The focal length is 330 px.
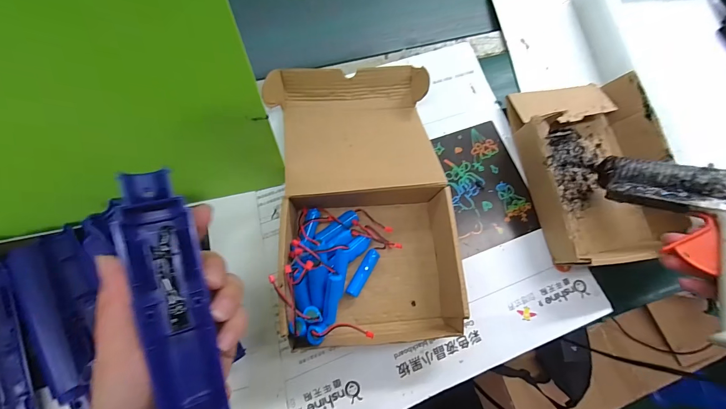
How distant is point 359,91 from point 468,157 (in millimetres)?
155

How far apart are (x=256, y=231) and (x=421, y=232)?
18.1 centimetres

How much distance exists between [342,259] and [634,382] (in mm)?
769

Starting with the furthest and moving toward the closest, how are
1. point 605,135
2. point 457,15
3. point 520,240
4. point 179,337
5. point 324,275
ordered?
point 457,15 → point 605,135 → point 520,240 → point 324,275 → point 179,337

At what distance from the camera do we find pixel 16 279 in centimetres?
30.5

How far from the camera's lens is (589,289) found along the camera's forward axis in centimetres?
36.3

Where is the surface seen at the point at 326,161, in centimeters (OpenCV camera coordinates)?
(-3.9, -4.6, 35.5)

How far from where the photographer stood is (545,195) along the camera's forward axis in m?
0.359

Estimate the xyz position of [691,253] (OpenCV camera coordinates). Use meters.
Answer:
(0.302, 0.045, 0.303)

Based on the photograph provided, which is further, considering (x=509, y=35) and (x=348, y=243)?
(x=509, y=35)

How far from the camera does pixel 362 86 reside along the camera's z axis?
400mm

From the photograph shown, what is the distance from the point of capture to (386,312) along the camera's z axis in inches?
13.48

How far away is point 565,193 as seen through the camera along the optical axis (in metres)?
0.396

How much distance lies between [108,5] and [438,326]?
60.4 centimetres

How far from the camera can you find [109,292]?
0.180m

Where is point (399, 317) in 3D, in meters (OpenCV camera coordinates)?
(0.038, 0.117, 0.342)

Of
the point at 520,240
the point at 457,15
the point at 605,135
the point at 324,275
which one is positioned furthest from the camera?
the point at 457,15

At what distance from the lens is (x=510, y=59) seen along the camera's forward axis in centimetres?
44.1

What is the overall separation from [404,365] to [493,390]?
1.645 ft

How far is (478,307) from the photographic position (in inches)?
13.91

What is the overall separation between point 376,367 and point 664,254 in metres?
0.301

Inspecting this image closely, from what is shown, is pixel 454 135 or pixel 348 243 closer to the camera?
pixel 348 243

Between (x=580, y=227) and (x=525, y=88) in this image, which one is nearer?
(x=580, y=227)
